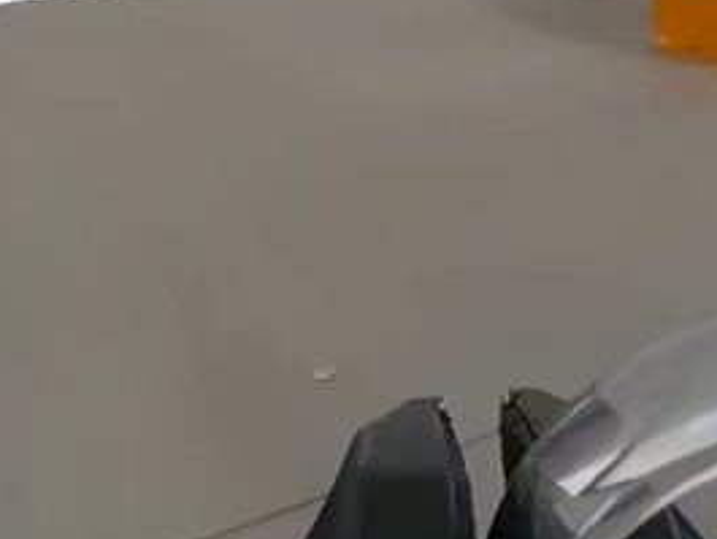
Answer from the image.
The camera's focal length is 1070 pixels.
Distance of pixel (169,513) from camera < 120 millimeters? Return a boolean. false
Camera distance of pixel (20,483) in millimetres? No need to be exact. 205
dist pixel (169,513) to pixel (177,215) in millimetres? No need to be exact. 128
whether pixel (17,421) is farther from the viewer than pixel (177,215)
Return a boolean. false
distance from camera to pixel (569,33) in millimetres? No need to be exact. 444
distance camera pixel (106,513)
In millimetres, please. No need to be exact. 197
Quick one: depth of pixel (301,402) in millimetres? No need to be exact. 224
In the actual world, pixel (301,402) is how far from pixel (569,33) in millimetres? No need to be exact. 271
